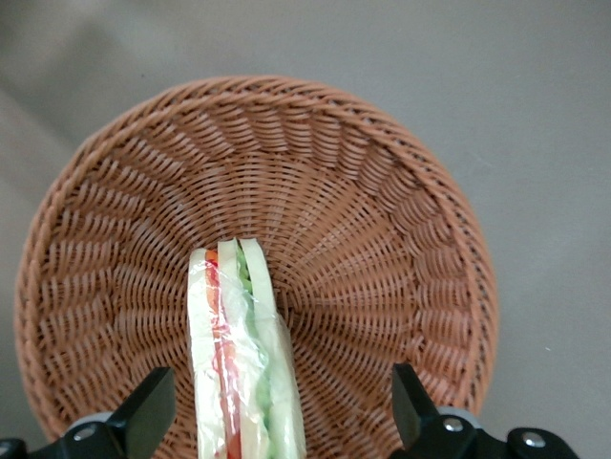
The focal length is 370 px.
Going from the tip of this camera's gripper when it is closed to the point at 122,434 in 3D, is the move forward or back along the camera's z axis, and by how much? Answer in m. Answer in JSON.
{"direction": "back", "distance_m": 0.055}

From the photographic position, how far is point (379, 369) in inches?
10.31

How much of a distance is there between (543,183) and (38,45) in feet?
1.255

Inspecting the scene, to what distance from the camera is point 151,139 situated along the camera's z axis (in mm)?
223

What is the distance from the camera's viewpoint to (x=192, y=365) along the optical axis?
0.633 ft

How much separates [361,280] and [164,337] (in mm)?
148

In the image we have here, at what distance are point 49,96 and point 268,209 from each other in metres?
0.183

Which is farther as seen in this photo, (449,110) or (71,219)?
(449,110)

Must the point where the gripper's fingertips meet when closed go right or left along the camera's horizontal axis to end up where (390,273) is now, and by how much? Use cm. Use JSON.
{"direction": "right", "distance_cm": 6.9}

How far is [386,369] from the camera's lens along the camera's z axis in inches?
10.29

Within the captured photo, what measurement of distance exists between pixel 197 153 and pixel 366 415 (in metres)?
0.214

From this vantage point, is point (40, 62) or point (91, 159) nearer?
point (91, 159)

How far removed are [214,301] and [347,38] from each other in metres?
0.206

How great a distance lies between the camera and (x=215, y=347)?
0.192 metres

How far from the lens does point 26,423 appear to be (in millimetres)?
280

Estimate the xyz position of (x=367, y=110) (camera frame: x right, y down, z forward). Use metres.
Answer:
(0.033, -0.070, 0.210)

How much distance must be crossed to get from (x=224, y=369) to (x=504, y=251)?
21.4 centimetres

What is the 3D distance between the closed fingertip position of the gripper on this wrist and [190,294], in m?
0.071

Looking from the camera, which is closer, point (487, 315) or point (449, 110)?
point (487, 315)

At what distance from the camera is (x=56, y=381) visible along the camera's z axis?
0.776ft

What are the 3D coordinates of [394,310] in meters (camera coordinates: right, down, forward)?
(0.060, 0.052, 0.258)

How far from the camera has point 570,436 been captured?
279 millimetres

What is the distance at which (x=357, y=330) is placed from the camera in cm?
26.3

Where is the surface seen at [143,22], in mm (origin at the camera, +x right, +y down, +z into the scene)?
(-120, -154, 267)

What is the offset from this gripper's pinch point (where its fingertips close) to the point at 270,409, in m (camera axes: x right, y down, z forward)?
(-0.006, 0.034, 0.018)

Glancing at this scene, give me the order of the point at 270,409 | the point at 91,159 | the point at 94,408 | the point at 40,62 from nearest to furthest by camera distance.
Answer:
the point at 270,409 → the point at 91,159 → the point at 94,408 → the point at 40,62

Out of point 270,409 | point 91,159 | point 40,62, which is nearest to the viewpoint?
point 270,409
